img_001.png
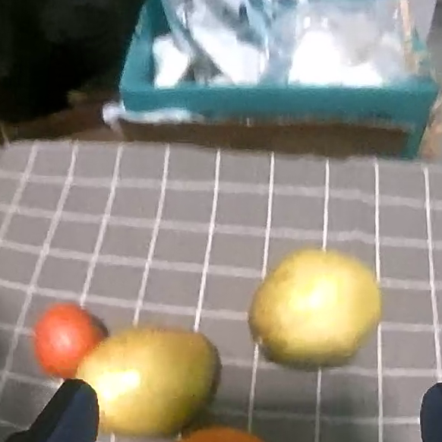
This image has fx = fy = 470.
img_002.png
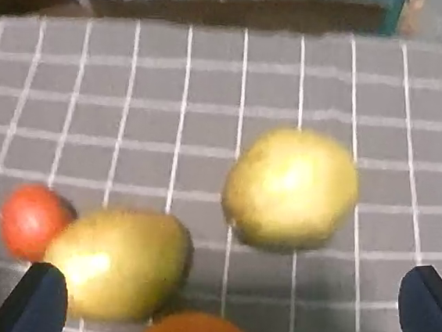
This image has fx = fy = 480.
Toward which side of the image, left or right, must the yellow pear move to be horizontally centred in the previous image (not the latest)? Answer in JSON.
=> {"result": "left"}
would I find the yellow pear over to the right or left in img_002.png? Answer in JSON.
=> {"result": "right"}
